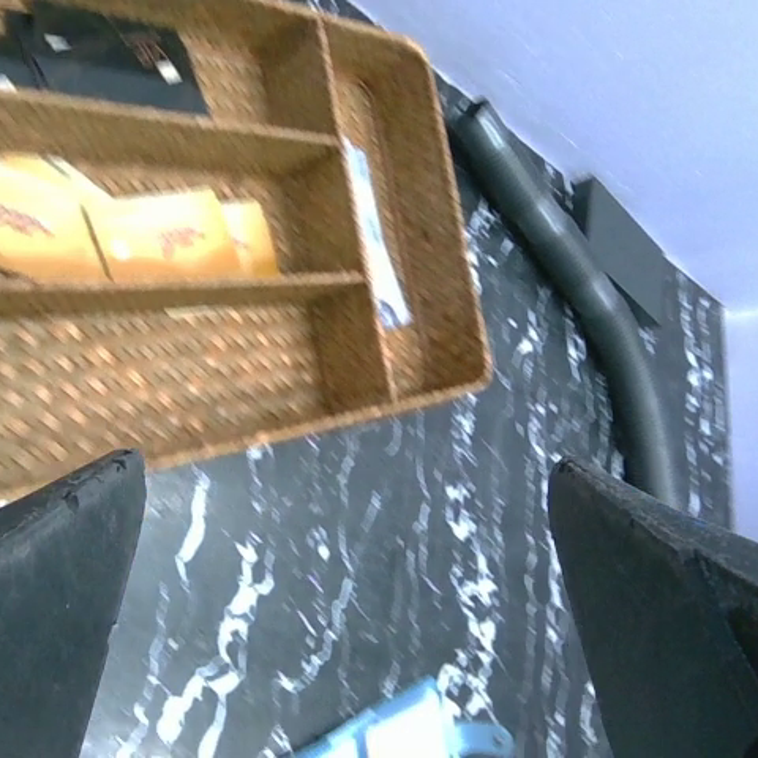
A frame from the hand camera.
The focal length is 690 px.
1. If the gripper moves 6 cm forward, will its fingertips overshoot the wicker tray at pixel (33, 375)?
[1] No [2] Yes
[1]
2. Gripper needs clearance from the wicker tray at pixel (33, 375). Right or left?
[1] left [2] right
[2]
